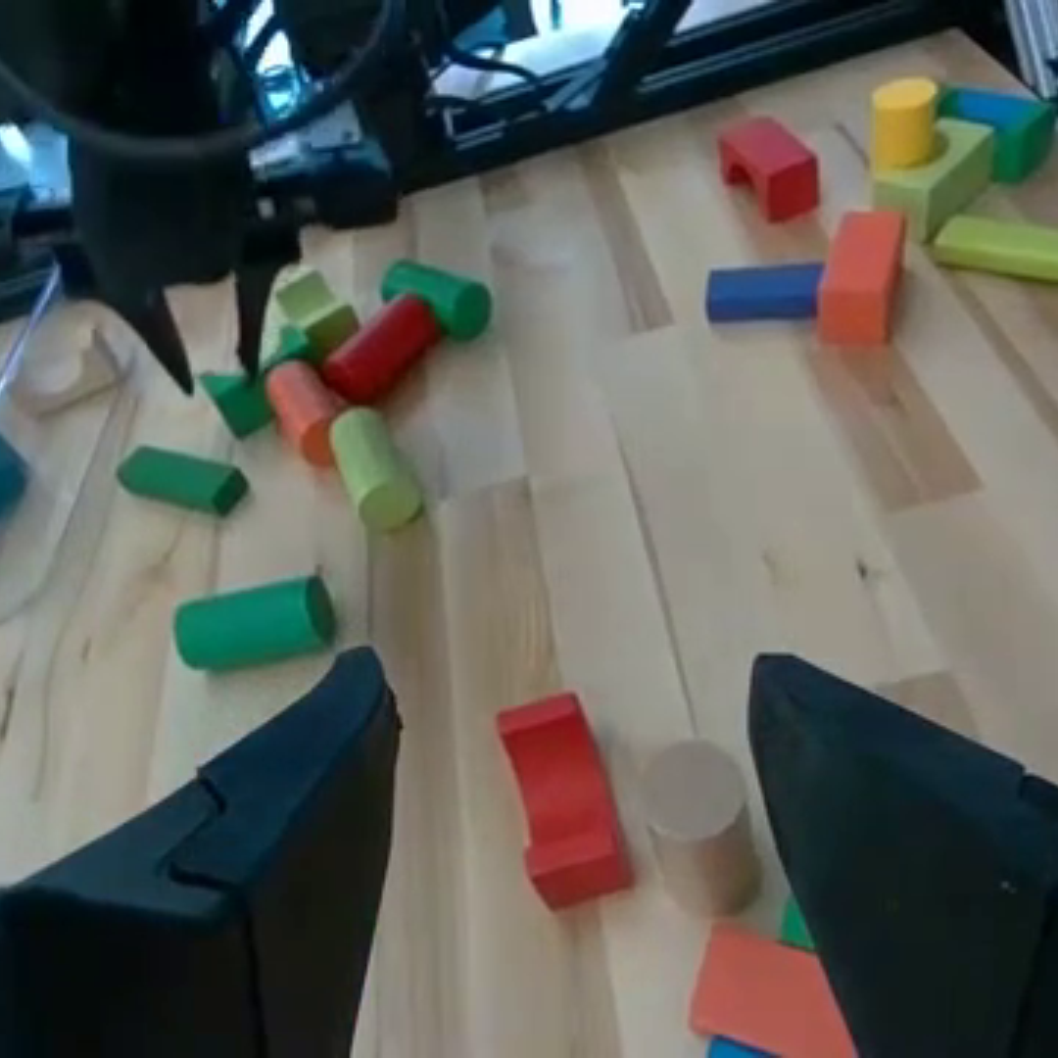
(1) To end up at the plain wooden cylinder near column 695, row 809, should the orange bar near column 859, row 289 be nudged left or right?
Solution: left
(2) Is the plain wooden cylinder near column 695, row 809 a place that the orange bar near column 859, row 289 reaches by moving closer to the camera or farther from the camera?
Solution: closer
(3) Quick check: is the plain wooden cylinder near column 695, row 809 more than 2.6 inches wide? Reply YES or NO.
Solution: NO
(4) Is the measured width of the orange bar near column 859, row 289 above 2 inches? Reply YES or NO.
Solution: NO
